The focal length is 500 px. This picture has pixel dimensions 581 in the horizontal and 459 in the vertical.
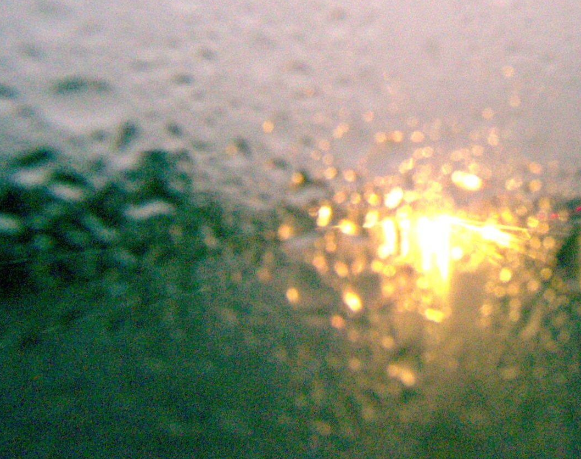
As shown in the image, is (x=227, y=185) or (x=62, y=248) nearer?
(x=62, y=248)

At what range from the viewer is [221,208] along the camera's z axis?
32.6m

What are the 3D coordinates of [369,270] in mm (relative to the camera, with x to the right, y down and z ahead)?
(2390, 1192, 14560)

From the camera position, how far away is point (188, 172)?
23176 mm

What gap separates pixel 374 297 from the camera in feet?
31.7

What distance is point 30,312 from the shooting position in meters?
11.3

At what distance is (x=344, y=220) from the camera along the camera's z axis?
220ft

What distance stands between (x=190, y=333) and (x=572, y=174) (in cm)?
5437

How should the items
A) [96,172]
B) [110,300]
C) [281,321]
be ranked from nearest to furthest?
[281,321], [110,300], [96,172]

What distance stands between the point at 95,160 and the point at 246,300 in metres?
35.4

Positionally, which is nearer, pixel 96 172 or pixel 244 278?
pixel 244 278

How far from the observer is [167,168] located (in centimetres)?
2346

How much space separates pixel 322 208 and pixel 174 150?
55156mm

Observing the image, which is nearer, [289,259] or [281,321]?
[281,321]

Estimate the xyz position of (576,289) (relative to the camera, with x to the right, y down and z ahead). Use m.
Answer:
(5.72, 1.23, 9.00)

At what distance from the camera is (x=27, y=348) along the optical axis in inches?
321

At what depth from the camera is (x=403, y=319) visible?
24.9ft

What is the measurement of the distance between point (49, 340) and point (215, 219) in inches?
954

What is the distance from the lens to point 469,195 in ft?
174

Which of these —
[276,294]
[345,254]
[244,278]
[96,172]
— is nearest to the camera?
[276,294]

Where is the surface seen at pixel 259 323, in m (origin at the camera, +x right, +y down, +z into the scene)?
(-0.39, 1.48, 8.38)

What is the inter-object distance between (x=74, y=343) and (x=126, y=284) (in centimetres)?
689

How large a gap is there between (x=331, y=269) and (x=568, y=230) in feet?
25.5
